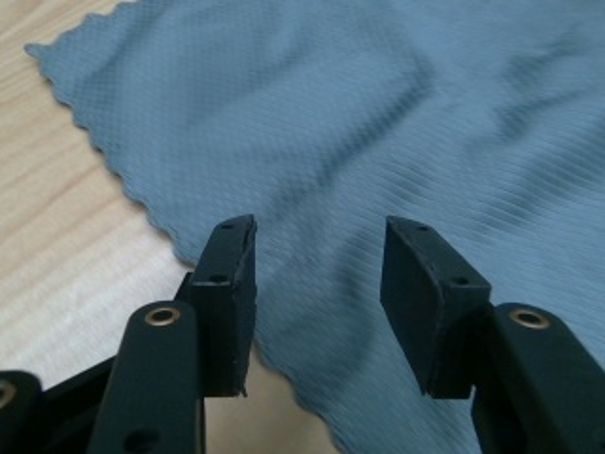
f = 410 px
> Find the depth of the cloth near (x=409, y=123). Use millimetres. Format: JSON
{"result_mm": 150}
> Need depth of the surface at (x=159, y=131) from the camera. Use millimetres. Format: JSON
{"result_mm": 144}
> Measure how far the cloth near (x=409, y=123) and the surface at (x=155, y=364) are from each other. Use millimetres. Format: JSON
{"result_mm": 124}
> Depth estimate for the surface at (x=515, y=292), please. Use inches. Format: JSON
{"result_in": 5}
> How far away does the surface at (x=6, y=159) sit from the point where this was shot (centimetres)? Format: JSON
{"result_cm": 13}
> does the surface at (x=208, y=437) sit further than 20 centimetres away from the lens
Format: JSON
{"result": false}
